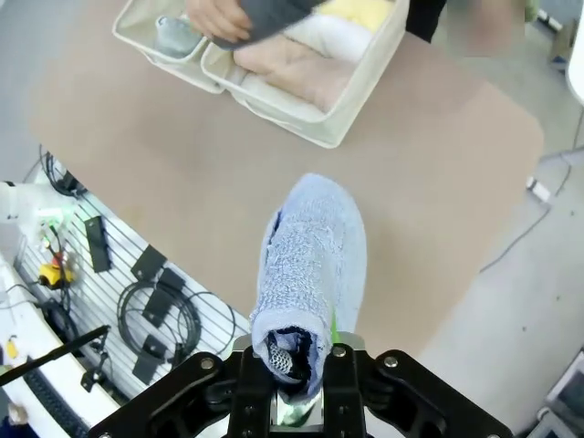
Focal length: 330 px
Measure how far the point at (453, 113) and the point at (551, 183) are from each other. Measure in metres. 1.219
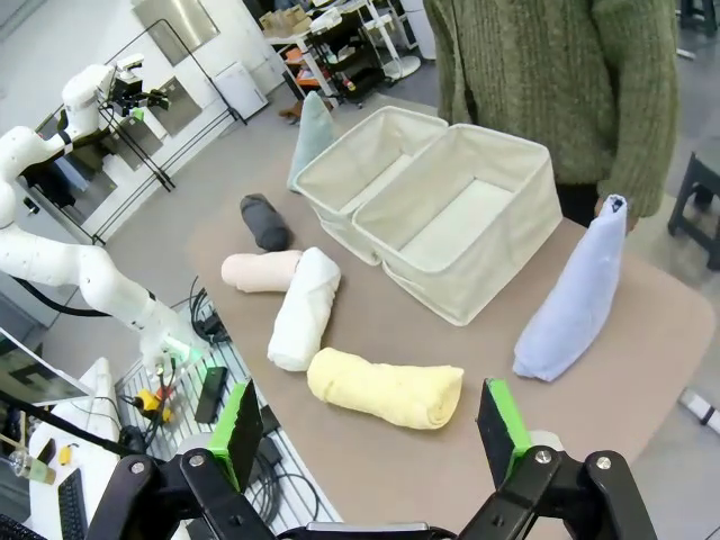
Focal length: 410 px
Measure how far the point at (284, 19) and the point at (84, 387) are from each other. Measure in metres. 2.910
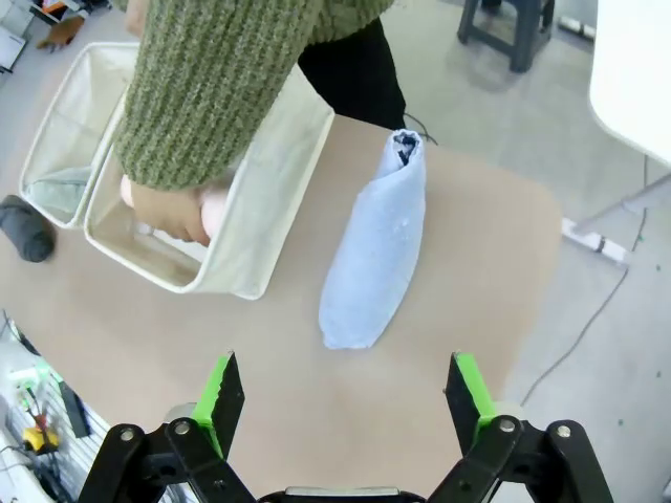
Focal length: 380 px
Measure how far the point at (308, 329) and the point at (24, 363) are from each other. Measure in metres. 0.849
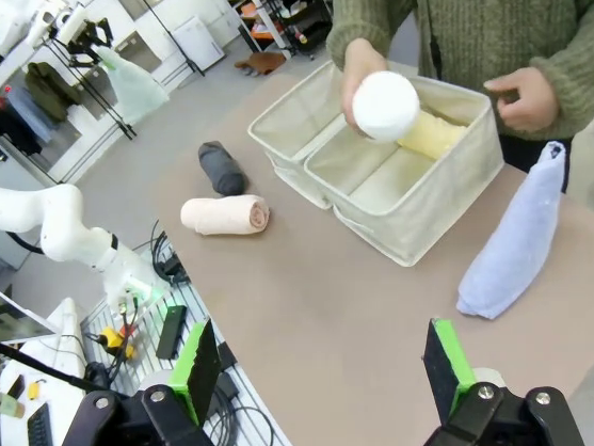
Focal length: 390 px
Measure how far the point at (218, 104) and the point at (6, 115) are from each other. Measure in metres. 2.366
